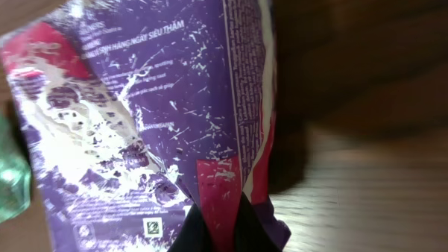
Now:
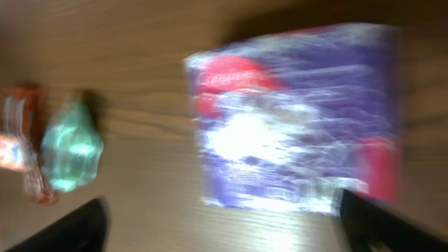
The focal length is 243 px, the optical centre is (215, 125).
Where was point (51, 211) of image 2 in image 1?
out of view
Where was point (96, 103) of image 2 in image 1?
[18, 117]
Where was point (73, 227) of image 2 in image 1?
on the gripper
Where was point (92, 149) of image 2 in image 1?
[15, 174]
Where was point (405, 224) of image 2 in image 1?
on the gripper
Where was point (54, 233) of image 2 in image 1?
on the gripper
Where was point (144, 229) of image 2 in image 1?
out of view
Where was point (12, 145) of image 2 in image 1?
out of view
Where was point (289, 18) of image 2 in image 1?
out of view
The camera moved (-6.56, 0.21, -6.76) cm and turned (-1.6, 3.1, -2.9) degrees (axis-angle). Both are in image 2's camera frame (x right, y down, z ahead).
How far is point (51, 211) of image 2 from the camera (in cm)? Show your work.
Same point in image 1: out of view, so can't triangulate
Depth ≈ 39.8 cm
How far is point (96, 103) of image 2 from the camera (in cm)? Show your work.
Same point in image 1: (18, 117)
Lens distortion: small
Corrected for the turn = (18, 117) rotated by (1.6, -3.1, 2.9) degrees = (-4, 99)
Parallax in x = -4 − 96 = -100 px
Pixels from centre = -4 − 215 = -219 px
Depth = (focal length × move right − pixels from centre × move ahead) / parallax = (243 × (-6.56) − (-219) × (-6.76)) / (-100) = (-1594.08 − 1480.44) / (-100) = -3074.52 / (-100) = 30.7 cm
